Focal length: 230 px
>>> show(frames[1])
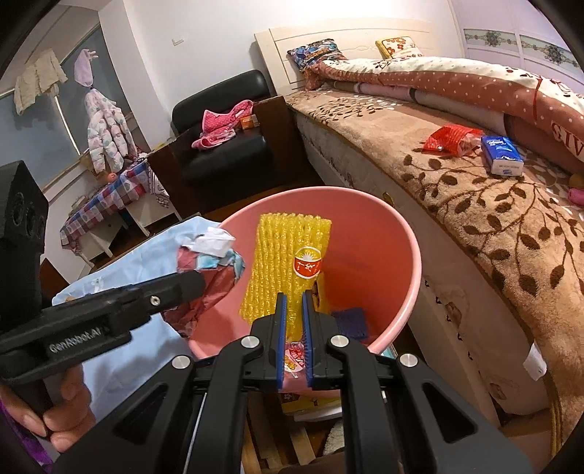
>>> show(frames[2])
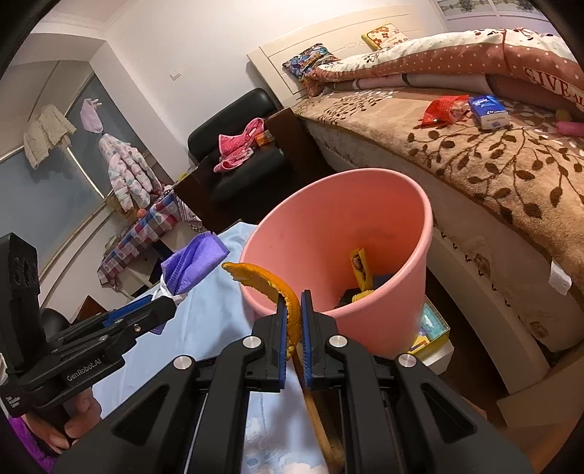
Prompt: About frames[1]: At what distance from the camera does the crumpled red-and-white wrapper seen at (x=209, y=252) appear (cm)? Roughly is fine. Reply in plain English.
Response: The camera is separated from the crumpled red-and-white wrapper seen at (x=209, y=252) by 15 cm.

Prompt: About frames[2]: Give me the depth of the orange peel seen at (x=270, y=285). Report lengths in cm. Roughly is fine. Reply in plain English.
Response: The distance from the camera to the orange peel seen at (x=270, y=285) is 12 cm.

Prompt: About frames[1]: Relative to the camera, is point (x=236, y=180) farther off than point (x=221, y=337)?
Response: Yes.

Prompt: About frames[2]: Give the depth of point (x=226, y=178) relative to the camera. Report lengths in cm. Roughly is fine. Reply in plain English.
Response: Relative to the camera, point (x=226, y=178) sits at a depth of 142 cm.

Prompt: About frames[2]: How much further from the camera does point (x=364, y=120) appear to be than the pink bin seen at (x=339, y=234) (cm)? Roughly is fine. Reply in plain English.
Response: The offset in depth of point (x=364, y=120) relative to the pink bin seen at (x=339, y=234) is 16 cm.

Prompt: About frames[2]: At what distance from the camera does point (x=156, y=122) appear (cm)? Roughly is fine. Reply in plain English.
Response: By my estimate, point (x=156, y=122) is 154 cm from the camera.

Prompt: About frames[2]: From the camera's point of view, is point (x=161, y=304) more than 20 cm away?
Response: No.

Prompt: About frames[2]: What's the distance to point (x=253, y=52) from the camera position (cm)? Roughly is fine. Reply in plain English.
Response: The picture puts point (x=253, y=52) at a depth of 134 cm.

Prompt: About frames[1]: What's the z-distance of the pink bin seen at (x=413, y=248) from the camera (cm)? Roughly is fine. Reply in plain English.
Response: The distance from the camera to the pink bin seen at (x=413, y=248) is 16 cm.

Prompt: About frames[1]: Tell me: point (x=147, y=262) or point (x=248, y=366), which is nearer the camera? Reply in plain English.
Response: In the comparison between point (x=147, y=262) and point (x=248, y=366), the closer to the camera is point (x=248, y=366).

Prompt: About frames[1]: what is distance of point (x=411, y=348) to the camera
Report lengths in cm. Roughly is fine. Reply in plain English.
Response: From the lens, point (x=411, y=348) is about 44 cm away.

